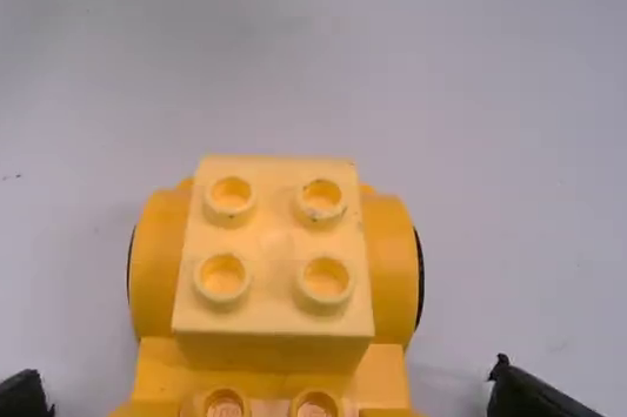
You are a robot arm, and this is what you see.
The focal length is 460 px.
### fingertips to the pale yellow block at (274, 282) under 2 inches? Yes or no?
Yes.

